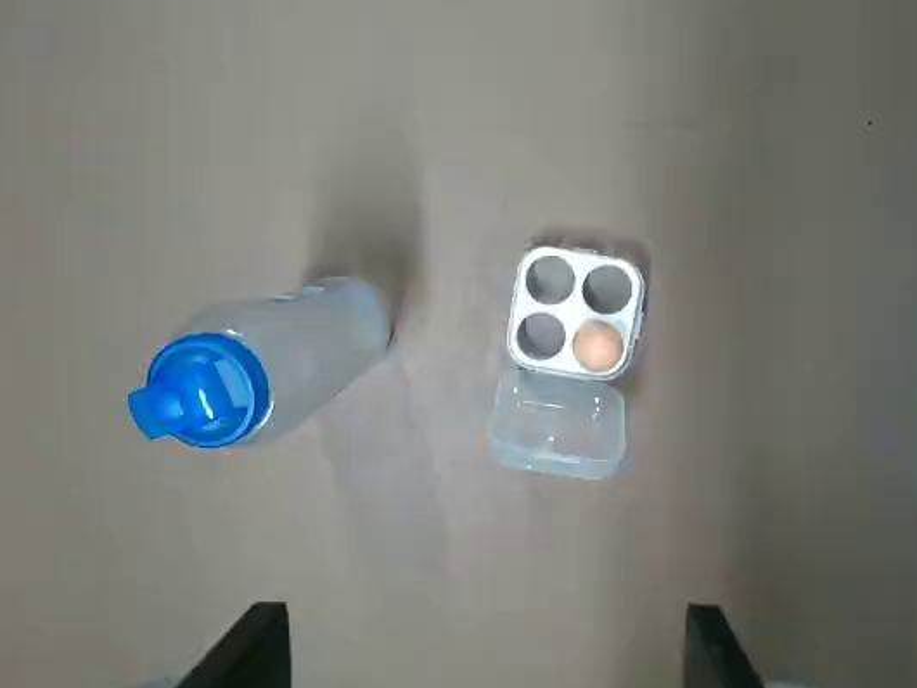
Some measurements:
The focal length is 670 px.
Which way is the egg carton at (568, 287), left or right of the gripper jaws? -> right
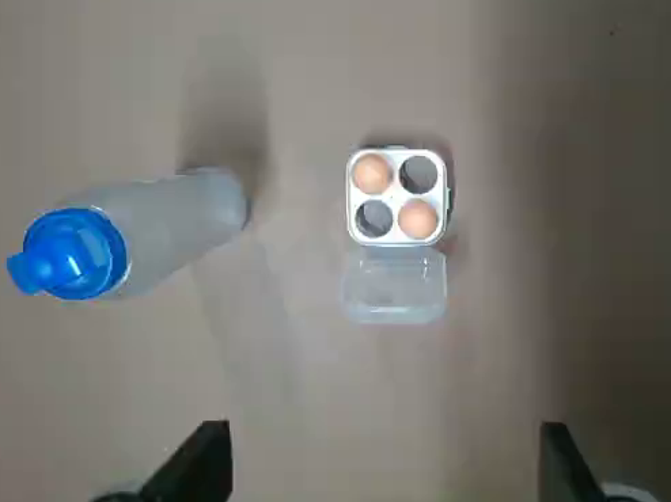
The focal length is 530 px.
Which way is the bottle, left or right of the gripper jaws? -> left
